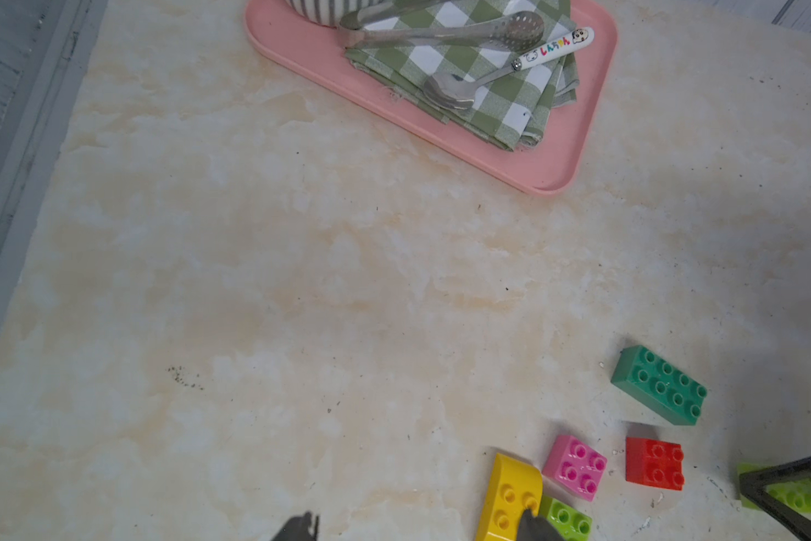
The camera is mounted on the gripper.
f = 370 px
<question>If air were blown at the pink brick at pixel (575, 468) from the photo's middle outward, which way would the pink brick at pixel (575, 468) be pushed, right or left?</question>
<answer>right</answer>
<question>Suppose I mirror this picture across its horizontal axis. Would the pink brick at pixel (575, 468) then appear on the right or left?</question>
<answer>right</answer>
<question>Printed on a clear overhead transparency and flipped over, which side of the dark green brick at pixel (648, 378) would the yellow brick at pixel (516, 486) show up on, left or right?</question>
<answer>right</answer>
